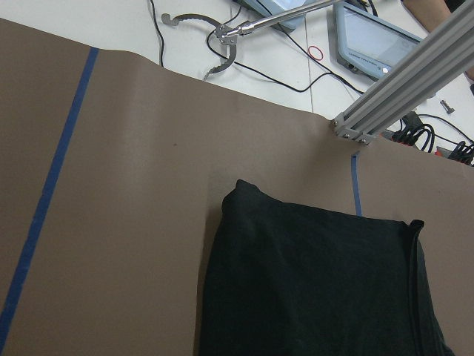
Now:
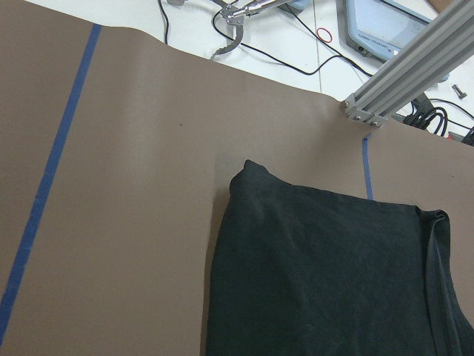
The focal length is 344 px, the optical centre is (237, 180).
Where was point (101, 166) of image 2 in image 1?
[97, 186]
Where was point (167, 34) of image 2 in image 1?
[163, 53]
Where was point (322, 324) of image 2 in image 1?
[311, 339]
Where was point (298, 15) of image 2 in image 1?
[290, 34]
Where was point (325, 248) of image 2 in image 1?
[315, 264]
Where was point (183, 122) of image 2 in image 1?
[177, 142]
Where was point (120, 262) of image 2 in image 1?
[115, 281]
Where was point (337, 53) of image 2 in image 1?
[328, 71]
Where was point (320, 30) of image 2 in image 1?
[311, 48]
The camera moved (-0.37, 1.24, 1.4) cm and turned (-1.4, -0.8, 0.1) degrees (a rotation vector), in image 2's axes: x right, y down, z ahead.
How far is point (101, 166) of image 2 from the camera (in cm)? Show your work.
Same point in image 1: (97, 186)
Lens distortion: small
Without the rotation = (97, 186) rotated by (1.4, 0.8, -0.1) degrees = (103, 178)
Disparity in y = 178 − 166 = 12 px
Pixels from centre = 178 − 180 = -2 px
Depth = (focal length × move down − pixels from centre × move ahead) / disparity = (344 × 1.24 − (-2) × 1.4) / 12 = (426.56 − (-2.8)) / 12 = 429.36 / 12 = 35.8 cm
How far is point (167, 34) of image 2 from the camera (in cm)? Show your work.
Same point in image 1: (163, 53)
Lens distortion: small
Without the rotation = (163, 53) rotated by (1.4, 0.8, -0.1) degrees = (167, 44)
Disparity in y = 44 − 34 = 10 px
Pixels from centre = 44 − 180 = -136 px
Depth = (focal length × move down − pixels from centre × move ahead) / disparity = (344 × 1.24 − (-136) × 1.4) / 10 = (426.56 − (-190.4)) / 10 = 616.96 / 10 = 61.7 cm
